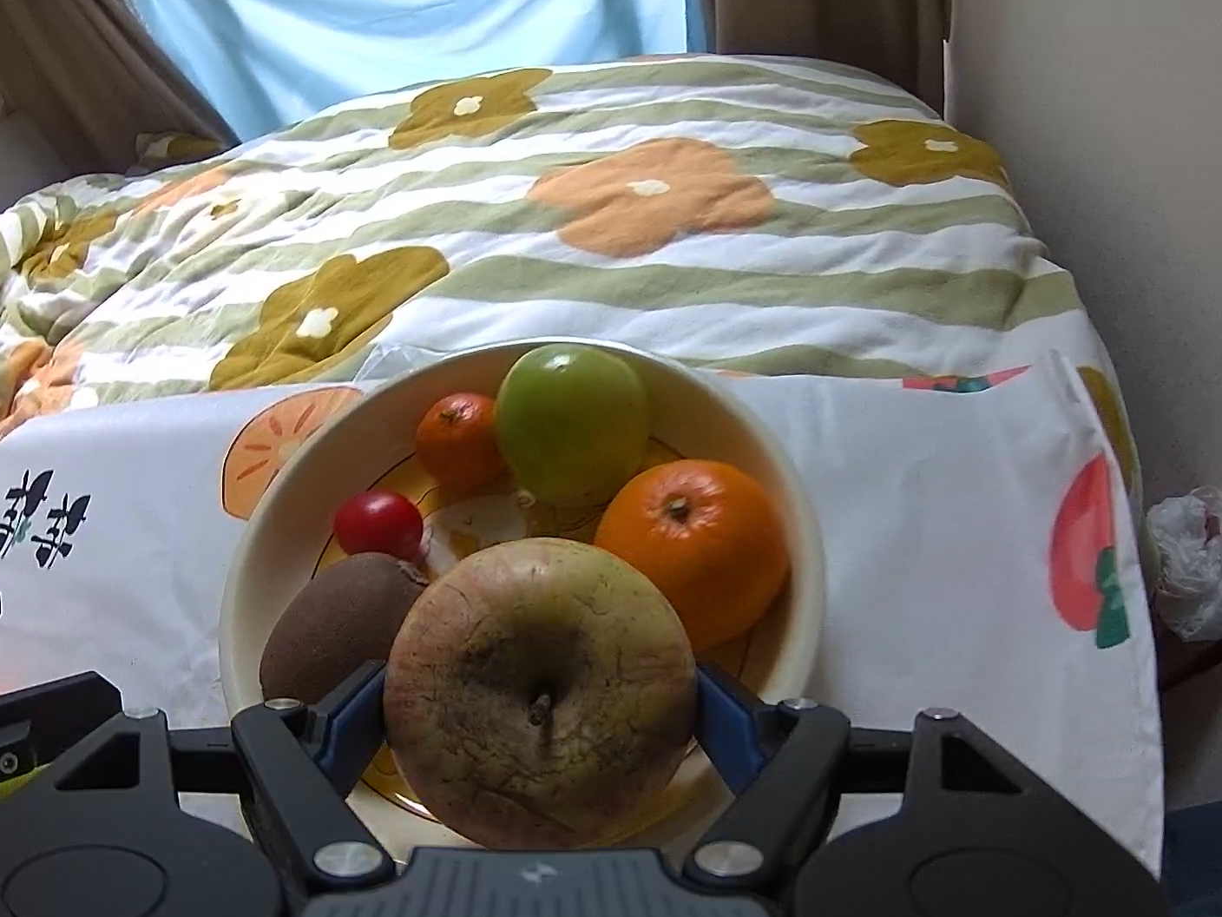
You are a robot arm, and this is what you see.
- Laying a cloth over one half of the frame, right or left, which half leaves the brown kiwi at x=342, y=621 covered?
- left
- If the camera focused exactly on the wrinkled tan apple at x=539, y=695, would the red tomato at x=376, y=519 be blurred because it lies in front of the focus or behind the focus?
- behind the focus
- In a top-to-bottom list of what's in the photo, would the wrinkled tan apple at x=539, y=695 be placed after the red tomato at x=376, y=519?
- yes
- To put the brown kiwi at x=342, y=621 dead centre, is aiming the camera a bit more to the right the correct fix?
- no
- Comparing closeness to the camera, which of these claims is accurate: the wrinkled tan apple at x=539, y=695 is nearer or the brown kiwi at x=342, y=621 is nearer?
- the wrinkled tan apple is nearer
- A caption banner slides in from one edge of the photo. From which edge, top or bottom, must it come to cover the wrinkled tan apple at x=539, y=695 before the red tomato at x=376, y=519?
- bottom
